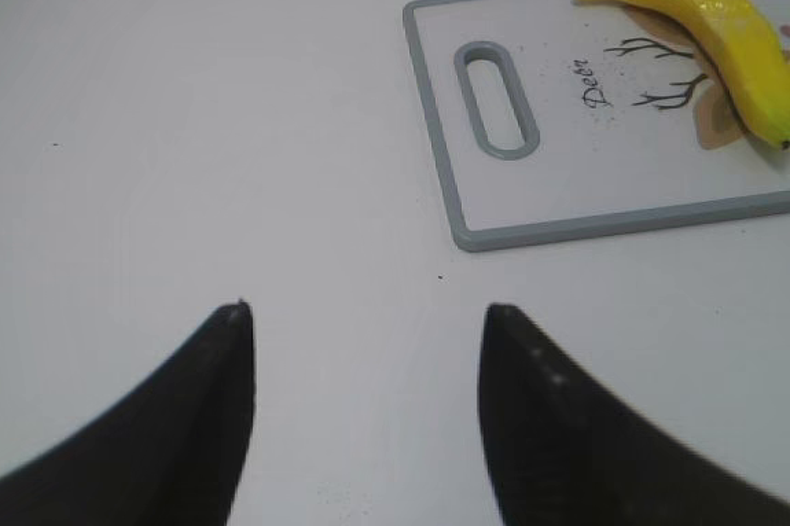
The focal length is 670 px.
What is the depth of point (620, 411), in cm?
8.3
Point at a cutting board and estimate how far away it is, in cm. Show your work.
Location: (568, 135)
Endpoints: (428, 129), (723, 89)
Apparent size = sqrt((723 - 428)^2 + (129 - 89)^2) = 298 px
Real size ≈ 19.1 cm
Distance = focal length * real size / apparent size = 670 * 19.1 / 298 = 42.9 cm
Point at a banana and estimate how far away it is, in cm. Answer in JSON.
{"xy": [715, 11], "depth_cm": 44.3}
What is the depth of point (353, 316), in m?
0.371
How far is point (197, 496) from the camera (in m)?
0.086
